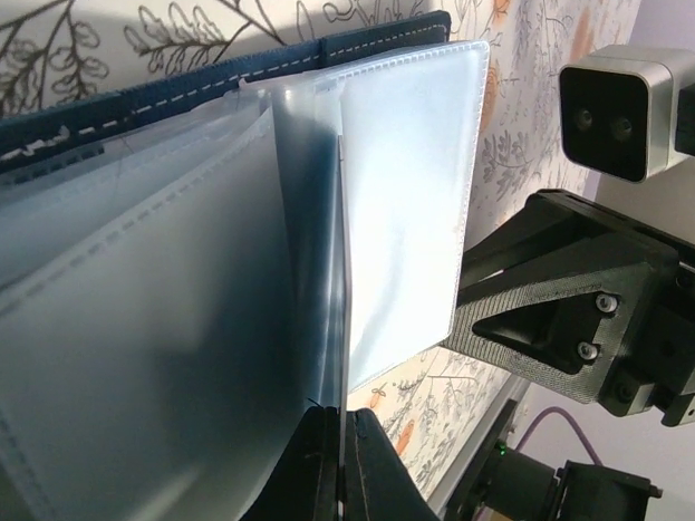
camera-to-point at (63, 395) distance: 2.3 inches
camera-nearest of the point at (672, 127) and the point at (552, 340): the point at (672, 127)
distance from camera to the point at (10, 497): 2.3 inches
distance from camera to the point at (69, 15): 2.2 inches
the point at (354, 227) depth value: 4.1 inches
the point at (180, 144) camera depth: 2.6 inches
distance the point at (672, 127) to the point at (10, 497): 8.0 inches
